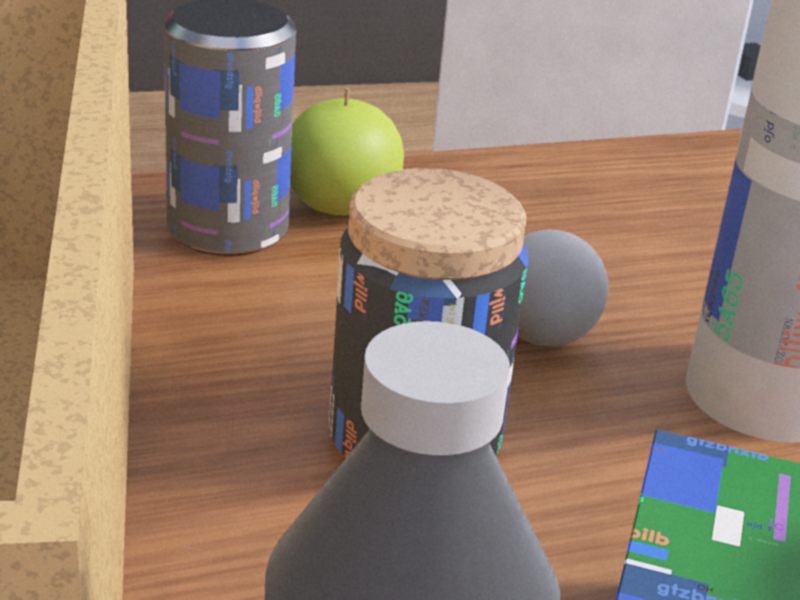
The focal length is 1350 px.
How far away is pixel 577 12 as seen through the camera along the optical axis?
5.875 ft

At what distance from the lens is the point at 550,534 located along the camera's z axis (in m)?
0.545

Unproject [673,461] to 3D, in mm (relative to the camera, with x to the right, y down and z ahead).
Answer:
(95, 56, 469)

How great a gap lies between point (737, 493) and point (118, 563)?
214 mm

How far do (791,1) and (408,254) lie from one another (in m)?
0.186

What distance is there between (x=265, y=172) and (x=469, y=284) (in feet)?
0.701

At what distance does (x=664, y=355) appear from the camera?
0.667 metres

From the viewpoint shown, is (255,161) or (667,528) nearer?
(667,528)

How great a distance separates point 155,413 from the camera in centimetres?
59.4

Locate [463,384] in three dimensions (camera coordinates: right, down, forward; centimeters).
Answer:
(1.3, 1.7, 27.2)

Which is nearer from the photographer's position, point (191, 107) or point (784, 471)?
point (784, 471)

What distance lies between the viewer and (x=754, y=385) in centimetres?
60.2

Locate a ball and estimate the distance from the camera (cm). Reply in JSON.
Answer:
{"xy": [561, 289], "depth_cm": 63.0}

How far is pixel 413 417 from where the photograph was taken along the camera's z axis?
0.269 metres

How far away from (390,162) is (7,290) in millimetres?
215

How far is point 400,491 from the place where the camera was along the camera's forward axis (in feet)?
0.918

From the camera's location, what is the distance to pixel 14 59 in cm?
61.5

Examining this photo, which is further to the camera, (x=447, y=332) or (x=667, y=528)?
(x=667, y=528)
